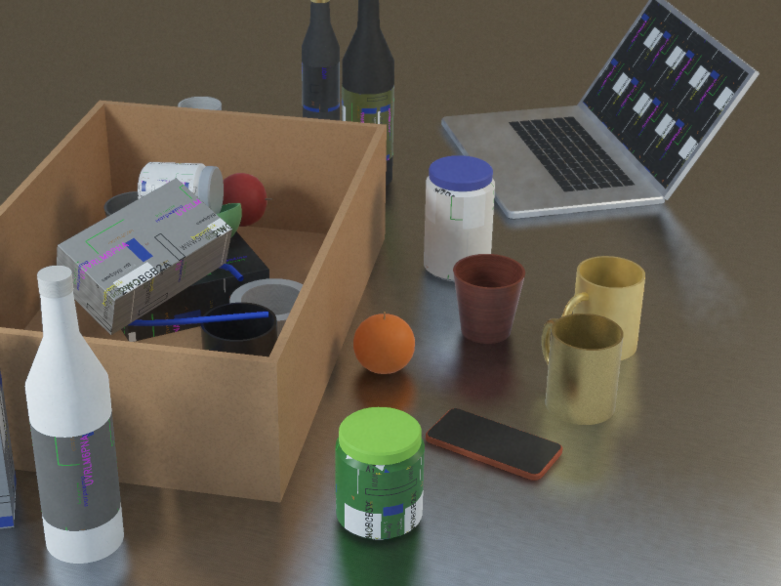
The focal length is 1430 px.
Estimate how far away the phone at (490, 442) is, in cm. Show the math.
Real size: about 14.0 cm
Edge pixels: (435, 423), (551, 464)
Size in pixels = sqrt((551 - 435)^2 + (464 - 423)^2) = 123 px
Distance = focal length * real size / size in pixels = 1430 * 14.0 / 123 = 162.8 cm
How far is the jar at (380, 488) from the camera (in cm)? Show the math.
Real size: about 13.0 cm
Edge pixels: (380, 407), (380, 539)
Size in pixels = 539 - 407 = 132 px
Distance = focal length * real size / size in pixels = 1430 * 13.0 / 132 = 140.8 cm
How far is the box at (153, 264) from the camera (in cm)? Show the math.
Real size: about 11.1 cm
Edge pixels: (119, 210), (172, 295)
Size in pixels = sqrt((172 - 119)^2 + (295 - 210)^2) = 100 px
Distance = focal length * real size / size in pixels = 1430 * 11.1 / 100 = 158.7 cm
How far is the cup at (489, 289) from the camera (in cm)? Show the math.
Real size: about 11.2 cm
Edge pixels: (489, 254), (489, 343)
Size in pixels = 343 - 254 = 89 px
Distance = focal length * real size / size in pixels = 1430 * 11.2 / 89 = 180.0 cm
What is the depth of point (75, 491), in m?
1.35
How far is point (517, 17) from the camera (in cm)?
280.7
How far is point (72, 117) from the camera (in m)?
2.34
